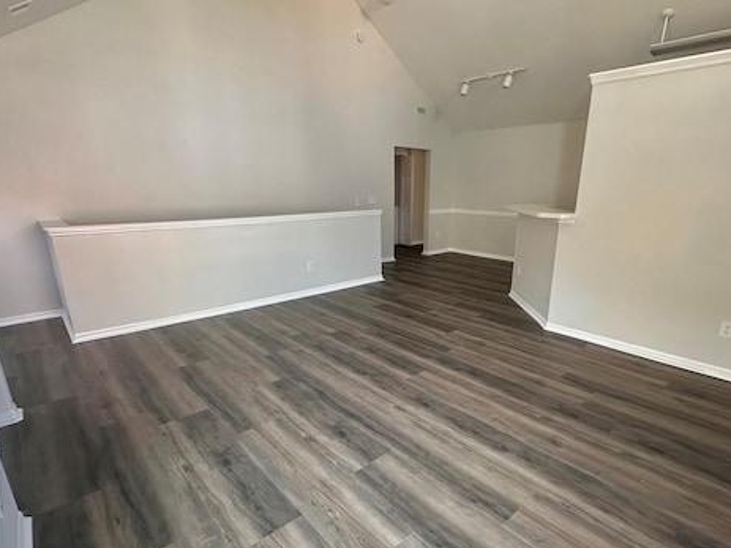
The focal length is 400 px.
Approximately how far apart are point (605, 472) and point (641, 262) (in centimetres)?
200

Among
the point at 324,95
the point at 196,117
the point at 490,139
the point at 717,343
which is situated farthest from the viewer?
the point at 490,139

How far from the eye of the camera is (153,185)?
4.84 m

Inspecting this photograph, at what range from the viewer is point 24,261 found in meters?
4.31

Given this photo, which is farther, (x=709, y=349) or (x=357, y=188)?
(x=357, y=188)

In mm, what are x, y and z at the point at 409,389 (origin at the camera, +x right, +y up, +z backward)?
(339, -844, -2823)

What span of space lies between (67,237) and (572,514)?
419 cm

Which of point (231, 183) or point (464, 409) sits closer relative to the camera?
point (464, 409)

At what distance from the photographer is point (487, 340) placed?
12.1 feet

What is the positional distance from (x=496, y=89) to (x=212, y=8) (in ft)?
13.0

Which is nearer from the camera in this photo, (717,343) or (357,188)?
(717,343)

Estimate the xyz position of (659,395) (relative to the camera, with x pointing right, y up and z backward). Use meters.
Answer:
(2.12, -0.87, -2.63)

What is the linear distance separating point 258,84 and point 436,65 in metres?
2.76

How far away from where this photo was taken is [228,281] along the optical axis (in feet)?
14.9

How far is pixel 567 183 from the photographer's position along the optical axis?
652cm

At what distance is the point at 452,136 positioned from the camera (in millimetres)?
7926

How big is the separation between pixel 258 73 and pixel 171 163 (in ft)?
5.28

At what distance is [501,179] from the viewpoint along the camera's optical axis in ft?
24.3

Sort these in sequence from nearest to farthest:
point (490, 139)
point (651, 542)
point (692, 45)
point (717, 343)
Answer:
point (651, 542), point (717, 343), point (692, 45), point (490, 139)

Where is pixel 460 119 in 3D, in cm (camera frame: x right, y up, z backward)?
(182, 284, -752)

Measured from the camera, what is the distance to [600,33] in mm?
4323

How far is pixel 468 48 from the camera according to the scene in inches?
222

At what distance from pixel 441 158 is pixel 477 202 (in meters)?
1.11
